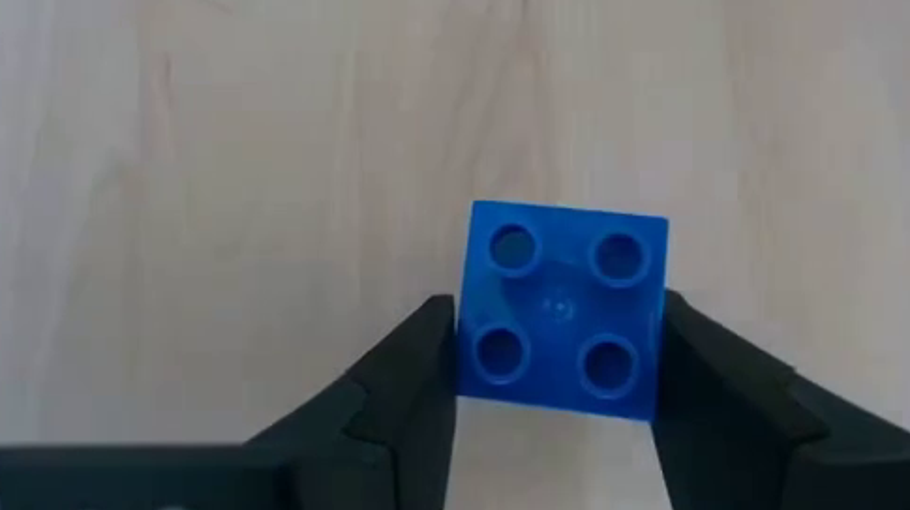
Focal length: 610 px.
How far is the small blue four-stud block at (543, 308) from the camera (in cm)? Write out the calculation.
Real span ≈ 3.0 cm
Endpoints: (459, 300), (659, 319)
Apparent span = √((659 - 459)² + (319 - 300)²) = 201 px
Distance = focal length · real span / apparent span = 610 · 3.0 / 201 = 9.1 cm
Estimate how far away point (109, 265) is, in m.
0.121
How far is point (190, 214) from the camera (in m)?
0.125
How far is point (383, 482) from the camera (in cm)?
6.4
